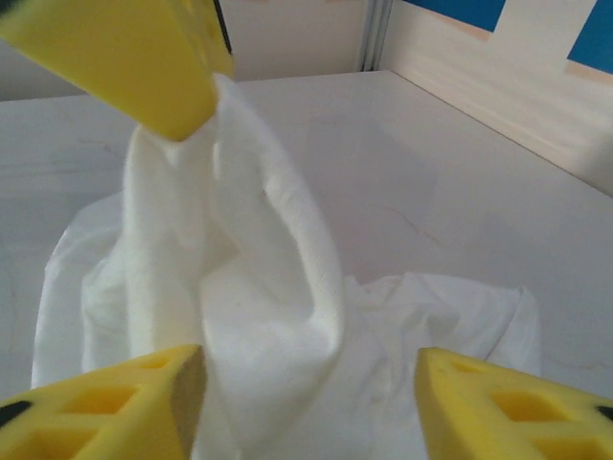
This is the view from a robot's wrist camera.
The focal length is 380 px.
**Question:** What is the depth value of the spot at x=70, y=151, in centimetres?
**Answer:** 43.9 cm

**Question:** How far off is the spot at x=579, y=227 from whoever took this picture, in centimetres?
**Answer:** 41.8 cm

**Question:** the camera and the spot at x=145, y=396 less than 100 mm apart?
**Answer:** Yes

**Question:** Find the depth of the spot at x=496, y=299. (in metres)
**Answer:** 0.288 m

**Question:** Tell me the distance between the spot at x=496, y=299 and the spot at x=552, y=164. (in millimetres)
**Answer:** 344 mm

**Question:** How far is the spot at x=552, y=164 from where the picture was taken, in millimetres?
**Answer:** 525 mm

